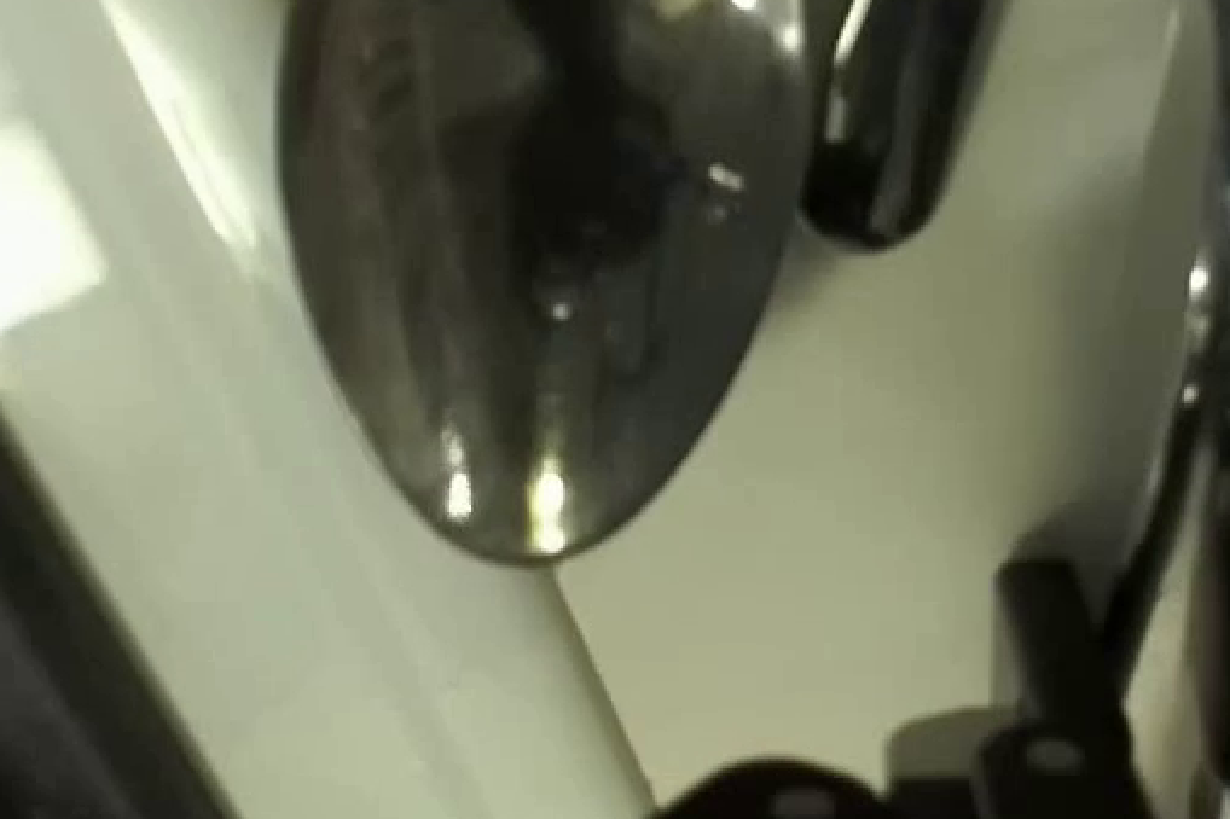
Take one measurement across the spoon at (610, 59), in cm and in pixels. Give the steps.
Real span ≈ 4.0 cm
Edge pixels: (278, 128), (804, 20)
Span in pixels = √((804 - 278)² + (128 - 20)²) = 537 px
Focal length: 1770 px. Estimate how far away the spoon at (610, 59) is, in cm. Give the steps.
Depth = focal length × real span / span in pixels = 1770 × 4.0 / 537 = 13.2 cm
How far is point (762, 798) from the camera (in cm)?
11.9
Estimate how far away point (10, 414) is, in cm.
16.8
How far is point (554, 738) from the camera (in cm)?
18.2
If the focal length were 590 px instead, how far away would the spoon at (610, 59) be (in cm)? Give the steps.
Depth = focal length × real span / span in pixels = 590 × 4.0 / 537 = 4.4 cm
